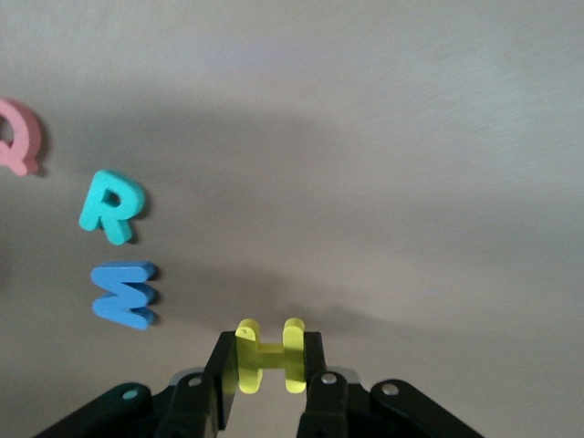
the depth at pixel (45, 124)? 17.5 cm.
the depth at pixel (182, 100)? 16.7 cm.
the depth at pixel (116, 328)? 20.6 cm.
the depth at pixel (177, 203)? 18.1 cm.
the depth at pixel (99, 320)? 20.6 cm.
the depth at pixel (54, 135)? 17.7 cm.
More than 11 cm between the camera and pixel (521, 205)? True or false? True.
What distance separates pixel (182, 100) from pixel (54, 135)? 7.1 cm.
